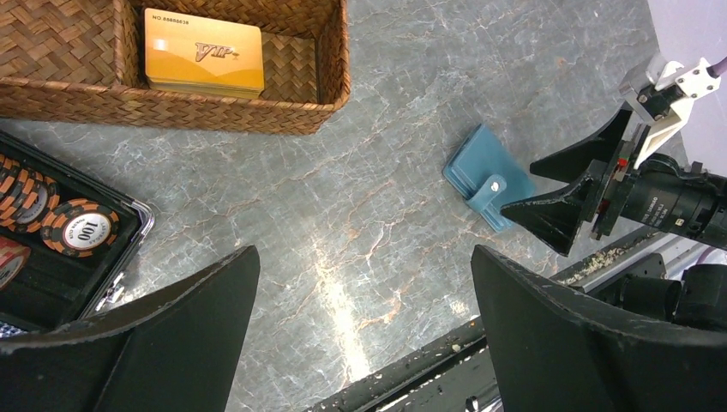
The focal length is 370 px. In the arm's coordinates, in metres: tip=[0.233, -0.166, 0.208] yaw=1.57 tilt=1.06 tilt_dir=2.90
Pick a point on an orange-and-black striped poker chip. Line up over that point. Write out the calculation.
Orange-and-black striped poker chip: at (79, 231)
Where the gripper would land: (277, 254)
Gap right in the image ~ -0.137 m
Gap up in the image ~ 0.016 m
Image right, in the arm's axes = (cos(yaw), sin(yaw)) = (cos(1.57), sin(1.57)) = (0.001, 1.000)
Image up, in the arm's axes = (-sin(yaw), cos(yaw)) = (-1.000, 0.001)
Move = gap right * image right + gap up * image up = -0.137 * (0.001, 1.000) + 0.016 * (-1.000, 0.001) = (-0.016, -0.137) m
Goal = tip + move = (0.233, -0.166) + (-0.016, -0.137) = (0.217, -0.303) m
Distance to move = sqrt((-0.016)**2 + (-0.137)**2) = 0.138 m
Lined up already (within 0.02 m)? 0.138 >= 0.02, so no
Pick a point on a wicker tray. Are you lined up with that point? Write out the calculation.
Wicker tray: at (94, 57)
Where the gripper would land: (277, 254)
Gap right in the image ~ -0.143 m
Gap up in the image ~ 0.148 m
Image right, in the arm's axes = (cos(yaw), sin(yaw)) = (cos(1.57), sin(1.57)) = (0.001, 1.000)
Image up, in the arm's axes = (-sin(yaw), cos(yaw)) = (-1.000, 0.001)
Move = gap right * image right + gap up * image up = -0.143 * (0.001, 1.000) + 0.148 * (-1.000, 0.001) = (-0.148, -0.143) m
Goal = tip + move = (0.233, -0.166) + (-0.148, -0.143) = (0.085, -0.309) m
Distance to move = sqrt((-0.148)**2 + (-0.143)**2) = 0.206 m
Lined up (within 0.02 m)? 0.206 >= 0.02, so no
